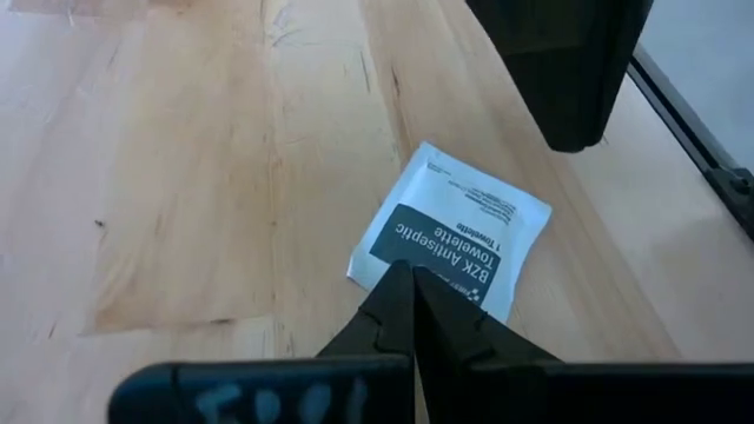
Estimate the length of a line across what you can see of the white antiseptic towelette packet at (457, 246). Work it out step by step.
Real size ≈ 4.8 cm
Edge pixels: (379, 207), (519, 277)
Size in the image = √((519 - 379)² + (277 - 207)²) = 157 px
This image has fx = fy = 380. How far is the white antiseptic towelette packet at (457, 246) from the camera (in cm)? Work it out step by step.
Depth = focal length · real size / size in the image = 380 · 4.8 / 157 = 11.6 cm
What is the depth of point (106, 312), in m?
0.092
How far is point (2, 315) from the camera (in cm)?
8.8
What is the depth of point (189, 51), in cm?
14.3
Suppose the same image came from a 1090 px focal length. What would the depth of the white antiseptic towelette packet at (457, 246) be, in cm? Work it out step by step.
Depth = focal length · real size / size in the image = 1090 · 4.8 / 157 = 33.3 cm
